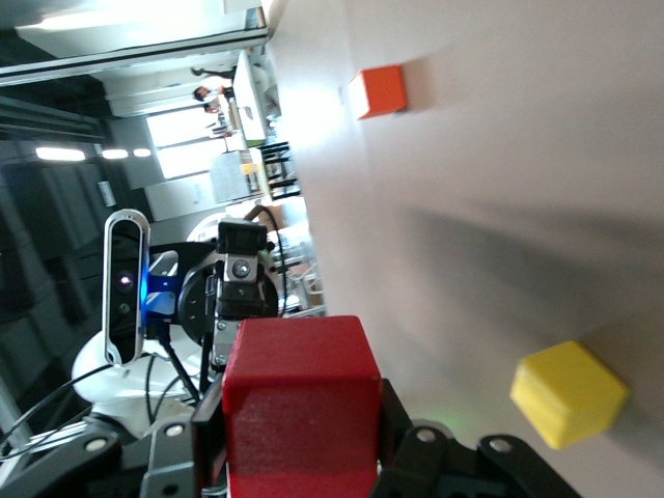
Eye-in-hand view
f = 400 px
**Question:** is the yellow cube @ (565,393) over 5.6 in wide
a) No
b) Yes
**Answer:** a

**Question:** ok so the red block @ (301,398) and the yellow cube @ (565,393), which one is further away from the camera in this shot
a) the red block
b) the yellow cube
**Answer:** b

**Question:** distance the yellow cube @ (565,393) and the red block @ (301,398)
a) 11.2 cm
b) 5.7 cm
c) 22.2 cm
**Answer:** c

